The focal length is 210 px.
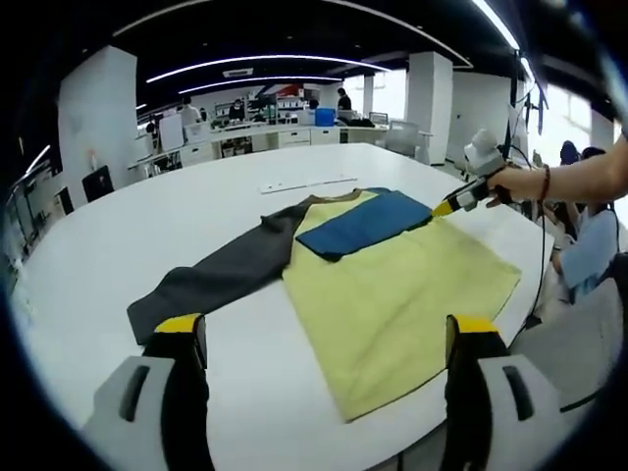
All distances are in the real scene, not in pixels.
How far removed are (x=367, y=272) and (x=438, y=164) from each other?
15.119 ft

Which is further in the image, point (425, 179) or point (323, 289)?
point (425, 179)

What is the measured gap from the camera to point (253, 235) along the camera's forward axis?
0.349m

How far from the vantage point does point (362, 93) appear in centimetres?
524.5

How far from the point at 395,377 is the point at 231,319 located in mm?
200

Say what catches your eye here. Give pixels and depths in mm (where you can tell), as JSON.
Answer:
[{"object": "dark grey sleeve", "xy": [216, 280], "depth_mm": 256}, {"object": "blue sleeve", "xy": [368, 224], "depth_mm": 371}, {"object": "white table", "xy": [98, 235]}, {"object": "thin marked strip", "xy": [305, 182], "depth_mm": 590}]

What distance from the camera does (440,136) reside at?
3505 mm

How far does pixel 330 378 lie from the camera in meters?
0.164

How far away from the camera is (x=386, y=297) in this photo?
9.82 inches

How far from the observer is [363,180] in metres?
0.606

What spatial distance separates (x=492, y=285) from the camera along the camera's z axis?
0.800 feet

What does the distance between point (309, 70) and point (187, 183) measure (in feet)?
21.259

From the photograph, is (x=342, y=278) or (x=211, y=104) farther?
(x=211, y=104)

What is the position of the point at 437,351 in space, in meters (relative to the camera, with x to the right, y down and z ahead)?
(0.126, 0.132, 0.176)

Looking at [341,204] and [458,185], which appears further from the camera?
[458,185]

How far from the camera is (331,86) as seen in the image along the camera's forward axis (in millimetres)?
5573

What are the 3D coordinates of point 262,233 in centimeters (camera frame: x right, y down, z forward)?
(-10.7, 0.1, 35.5)

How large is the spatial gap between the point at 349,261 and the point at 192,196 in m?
0.519
